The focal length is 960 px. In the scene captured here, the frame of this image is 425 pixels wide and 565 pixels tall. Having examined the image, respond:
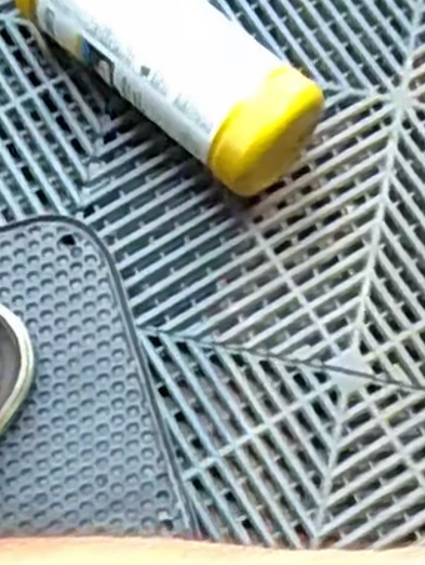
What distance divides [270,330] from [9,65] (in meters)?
0.26

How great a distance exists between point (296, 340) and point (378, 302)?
6.0cm

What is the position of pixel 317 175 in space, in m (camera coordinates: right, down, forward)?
(0.071, -0.072, 0.647)

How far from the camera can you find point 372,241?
634 mm

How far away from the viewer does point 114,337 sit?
612 mm

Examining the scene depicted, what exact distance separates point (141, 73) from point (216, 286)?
0.466 ft

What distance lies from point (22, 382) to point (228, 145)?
0.619 feet

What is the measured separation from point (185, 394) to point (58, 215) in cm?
14.7

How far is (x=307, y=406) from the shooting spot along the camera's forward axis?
60.8cm

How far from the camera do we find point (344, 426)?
0.60 metres

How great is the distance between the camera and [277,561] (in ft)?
0.80

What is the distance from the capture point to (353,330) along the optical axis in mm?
617

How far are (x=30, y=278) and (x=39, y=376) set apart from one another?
6.6cm

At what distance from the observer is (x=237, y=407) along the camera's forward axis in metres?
0.61

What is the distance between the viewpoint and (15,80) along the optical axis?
67.6 centimetres

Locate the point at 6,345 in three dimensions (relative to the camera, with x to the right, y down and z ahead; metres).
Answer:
(-0.124, 0.038, 0.580)

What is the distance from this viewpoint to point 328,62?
0.68 metres

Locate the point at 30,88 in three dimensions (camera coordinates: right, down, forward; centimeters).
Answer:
(-12.5, -13.4, 67.0)
